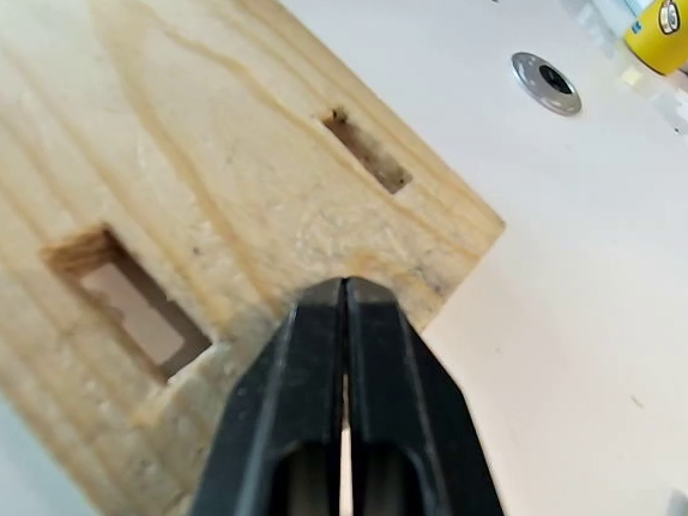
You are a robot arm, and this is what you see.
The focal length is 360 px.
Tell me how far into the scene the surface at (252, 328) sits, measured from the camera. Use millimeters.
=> 90
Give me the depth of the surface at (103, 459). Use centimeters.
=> 7.1
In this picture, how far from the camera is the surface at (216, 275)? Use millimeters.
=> 94
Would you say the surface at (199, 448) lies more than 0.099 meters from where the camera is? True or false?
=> false
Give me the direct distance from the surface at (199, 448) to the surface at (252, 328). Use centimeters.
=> 2.9
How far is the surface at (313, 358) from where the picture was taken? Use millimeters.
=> 66
